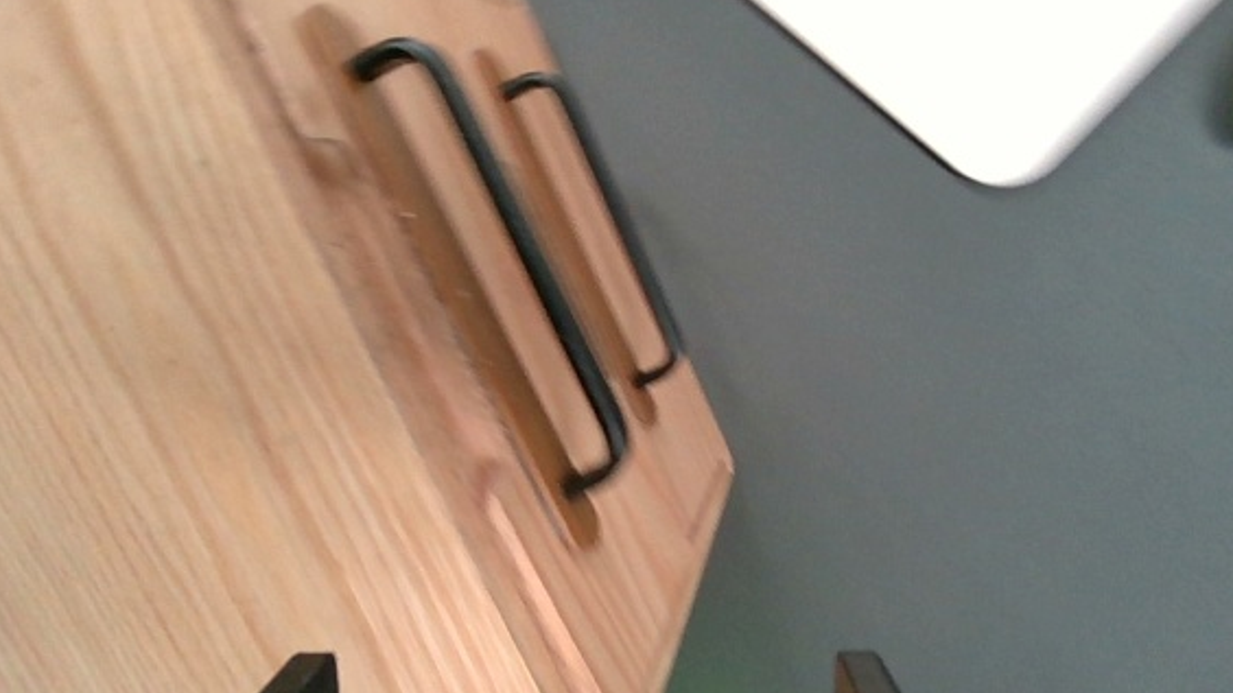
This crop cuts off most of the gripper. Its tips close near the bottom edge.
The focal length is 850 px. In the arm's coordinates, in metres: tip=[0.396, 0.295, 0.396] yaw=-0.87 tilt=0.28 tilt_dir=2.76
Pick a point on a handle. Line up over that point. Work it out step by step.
Handle: at (385, 55)
Where the gripper would land: (774, 300)
Error right in the image ~ -0.102 m
Error up in the image ~ 0.124 m
Image right, in the arm's axes = (cos(yaw), sin(yaw)) = (cos(-0.87), sin(-0.87)) = (0.645, -0.764)
Image up, in the arm's axes = (-sin(yaw), cos(yaw)) = (0.764, 0.645)
Move = error right * image right + error up * image up = -0.102 * (0.645, -0.764) + 0.124 * (0.764, 0.645) = (0.029, 0.158) m
New position = tip + move = (0.396, 0.295) + (0.029, 0.158) = (0.425, 0.453) m
Distance to move = sqrt(0.029**2 + 0.158**2) = 0.161 m
Lined up before moving (within 0.02 m)? 0.161 >= 0.02, so no
